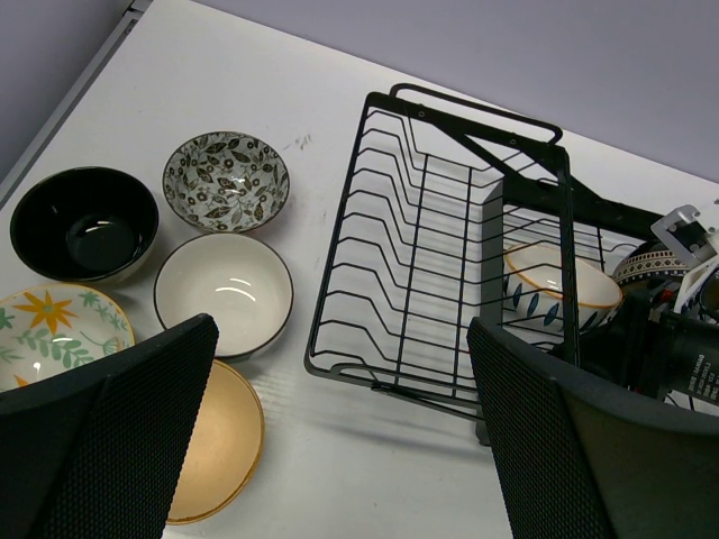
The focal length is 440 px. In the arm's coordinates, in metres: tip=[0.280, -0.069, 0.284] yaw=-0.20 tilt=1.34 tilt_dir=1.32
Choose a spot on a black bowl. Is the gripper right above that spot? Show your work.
Black bowl: pixel (83, 225)
Going straight down, the gripper lands at: (281, 424)
Gap right in the image ≈ -0.202 m
Gap up in the image ≈ 0.168 m
Image right, in the arm's axes = (cos(yaw), sin(yaw)) = (cos(-0.20), sin(-0.20)) = (0.980, -0.199)
Image up, in the arm's axes = (-sin(yaw), cos(yaw)) = (0.199, 0.980)
Move = gap right × image right + gap up × image up = -0.202 × (0.980, -0.199) + 0.168 × (0.199, 0.980) = (-0.165, 0.205) m
Goal = tip + move = (0.280, -0.069) + (-0.165, 0.205) = (0.115, 0.136) m
Distance to move = √((-0.165)² + 0.205²) = 0.263 m
Lined up (within 0.02 m)? 0.263 ≥ 0.02, so no
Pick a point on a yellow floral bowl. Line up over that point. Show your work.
Yellow floral bowl: pixel (58, 328)
Going straight down, the gripper lands at: (281, 424)
Gap right in the image ≈ -0.197 m
Gap up in the image ≈ 0.068 m
Image right, in the arm's axes = (cos(yaw), sin(yaw)) = (cos(-0.20), sin(-0.20)) = (0.980, -0.199)
Image up, in the arm's axes = (-sin(yaw), cos(yaw)) = (0.199, 0.980)
Move = gap right × image right + gap up × image up = -0.197 × (0.980, -0.199) + 0.068 × (0.199, 0.980) = (-0.180, 0.106) m
Goal = tip + move = (0.280, -0.069) + (-0.180, 0.106) = (0.100, 0.037) m
Distance to move = √((-0.180)² + 0.106²) = 0.209 m
Lined up before the move (within 0.02 m)? 0.209 ≥ 0.02, so no
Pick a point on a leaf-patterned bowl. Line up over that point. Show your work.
Leaf-patterned bowl: pixel (226, 182)
Going straight down, the gripper lands at: (281, 424)
Gap right in the image ≈ -0.082 m
Gap up in the image ≈ 0.246 m
Image right, in the arm's axes = (cos(yaw), sin(yaw)) = (cos(-0.20), sin(-0.20)) = (0.980, -0.199)
Image up, in the arm's axes = (-sin(yaw), cos(yaw)) = (0.199, 0.980)
Move = gap right × image right + gap up × image up = -0.082 × (0.980, -0.199) + 0.246 × (0.199, 0.980) = (-0.031, 0.257) m
Goal = tip + move = (0.280, -0.069) + (-0.031, 0.257) = (0.249, 0.188) m
Distance to move = √((-0.031)² + 0.257²) = 0.259 m
Lined up before the move (within 0.02 m)? 0.259 ≥ 0.02, so no
